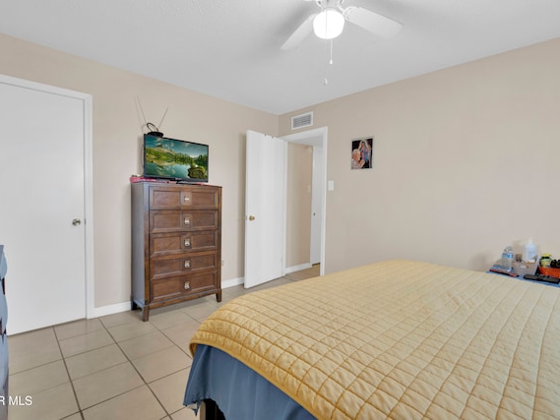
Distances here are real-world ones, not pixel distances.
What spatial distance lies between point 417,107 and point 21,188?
3.63 m

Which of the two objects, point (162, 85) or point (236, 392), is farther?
point (162, 85)

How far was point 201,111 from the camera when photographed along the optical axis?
3.31 meters

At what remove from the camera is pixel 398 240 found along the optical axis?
2867mm

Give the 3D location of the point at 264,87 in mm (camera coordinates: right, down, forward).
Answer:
(-179, -1376, 3071)

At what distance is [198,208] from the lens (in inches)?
114

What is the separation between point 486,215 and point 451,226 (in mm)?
281

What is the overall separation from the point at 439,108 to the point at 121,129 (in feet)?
10.1

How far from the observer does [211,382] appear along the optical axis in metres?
1.11

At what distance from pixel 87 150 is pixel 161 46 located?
1.18 m

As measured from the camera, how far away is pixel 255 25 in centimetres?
196

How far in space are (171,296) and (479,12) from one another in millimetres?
3347

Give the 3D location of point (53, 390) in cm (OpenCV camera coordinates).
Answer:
(-138, 109, 166)

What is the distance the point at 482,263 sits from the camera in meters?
2.37

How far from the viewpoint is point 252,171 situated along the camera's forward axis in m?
3.58

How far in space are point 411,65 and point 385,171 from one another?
3.33 ft

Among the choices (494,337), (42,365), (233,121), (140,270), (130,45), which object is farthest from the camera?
(233,121)

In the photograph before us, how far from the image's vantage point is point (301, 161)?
453cm

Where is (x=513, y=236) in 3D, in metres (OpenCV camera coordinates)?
(1.88, 0.21, 2.23)

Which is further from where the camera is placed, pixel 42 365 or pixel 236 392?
pixel 42 365

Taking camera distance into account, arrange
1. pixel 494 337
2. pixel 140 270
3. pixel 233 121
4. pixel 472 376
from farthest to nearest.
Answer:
pixel 233 121, pixel 140 270, pixel 494 337, pixel 472 376

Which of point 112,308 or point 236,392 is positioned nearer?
point 236,392

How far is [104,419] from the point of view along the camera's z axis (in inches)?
57.5
